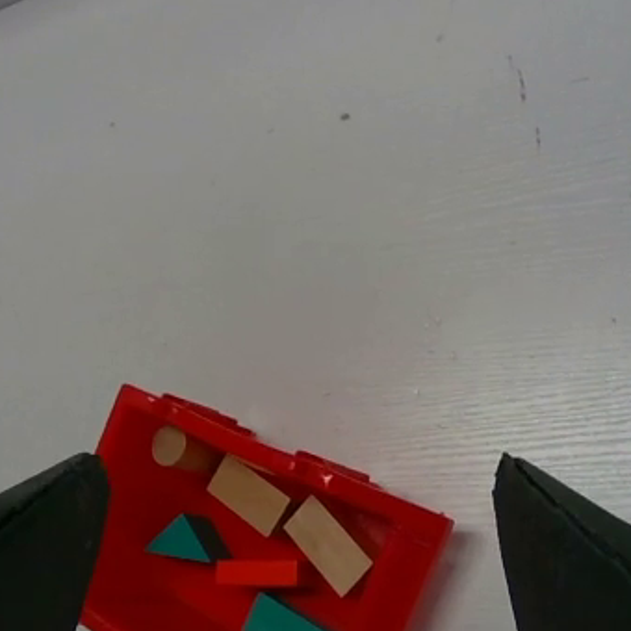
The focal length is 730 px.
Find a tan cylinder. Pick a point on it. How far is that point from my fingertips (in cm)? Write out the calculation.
Where the fingertips would meet: pixel (299, 472), depth ~ 14.9 cm
Tan cylinder: pixel (175, 450), depth ~ 39.6 cm
Forward = object depth - fingertip depth = 39.6 - 14.9 = 24.7 cm
Right of the fingertips ~ -7.8 cm
Down from the fingertips ~ 1.5 cm
Straight-line distance = sqrt(forward**2 + right**2 + down**2) = sqrt(24.7**2 + (-7.8)**2 + 1.5**2) = 25.9 cm
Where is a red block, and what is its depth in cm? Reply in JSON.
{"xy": [253, 574], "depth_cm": 38.7}
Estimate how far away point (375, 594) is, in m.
0.336
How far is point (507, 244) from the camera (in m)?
0.395
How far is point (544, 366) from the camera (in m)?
0.370
